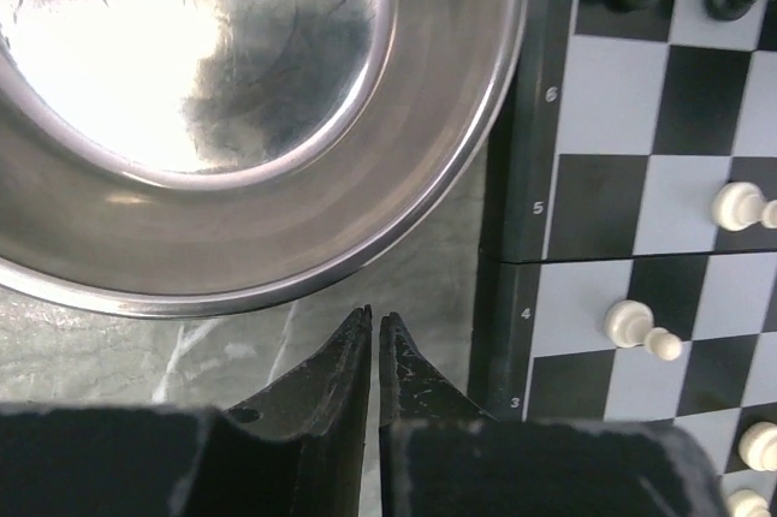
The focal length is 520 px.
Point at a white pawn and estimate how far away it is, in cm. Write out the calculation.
Location: (629, 327)
Edge pixels: (605, 317), (678, 338)
Size in pixels = √((678 - 605)² + (338 - 317)²) = 76 px
Actual size ≈ 2.2 cm
Distance = focal length × actual size / size in pixels = 520 × 2.2 / 76 = 15.1 cm
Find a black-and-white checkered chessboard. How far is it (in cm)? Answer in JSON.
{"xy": [672, 102], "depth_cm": 15.4}
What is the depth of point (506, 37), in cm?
11.1
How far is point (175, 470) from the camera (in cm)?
3.1
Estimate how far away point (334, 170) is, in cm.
14.2
